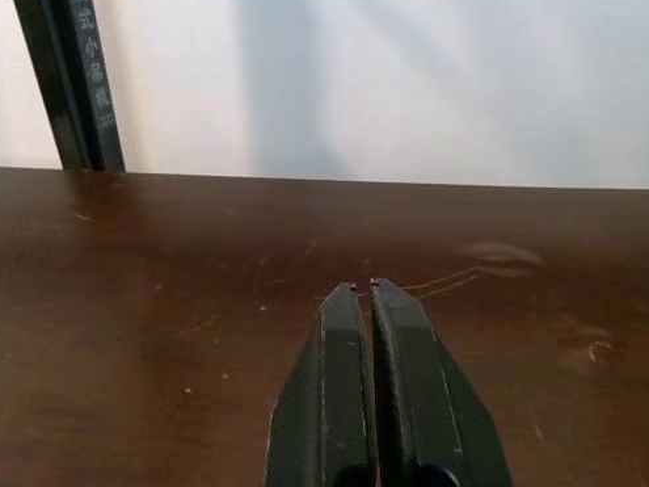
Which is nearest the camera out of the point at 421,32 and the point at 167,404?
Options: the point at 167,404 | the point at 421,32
the point at 167,404
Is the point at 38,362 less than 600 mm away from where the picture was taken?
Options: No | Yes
Yes
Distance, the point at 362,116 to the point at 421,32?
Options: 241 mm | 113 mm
113 mm
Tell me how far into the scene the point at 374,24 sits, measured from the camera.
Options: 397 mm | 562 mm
562 mm
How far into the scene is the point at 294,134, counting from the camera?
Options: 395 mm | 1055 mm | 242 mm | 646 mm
646 mm
